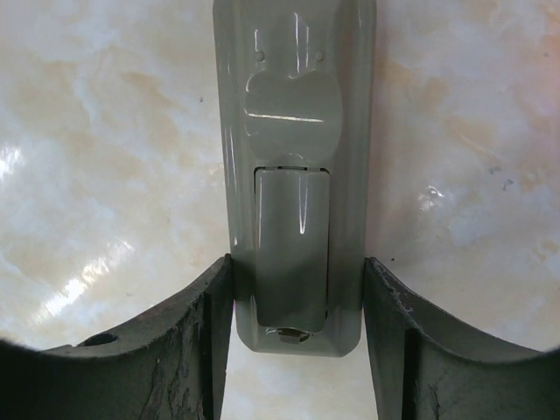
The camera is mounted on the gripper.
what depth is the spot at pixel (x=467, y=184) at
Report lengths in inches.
around 5.2 in
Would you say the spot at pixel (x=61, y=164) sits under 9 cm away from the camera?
nope
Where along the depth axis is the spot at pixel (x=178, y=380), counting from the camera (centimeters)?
around 7.3 cm
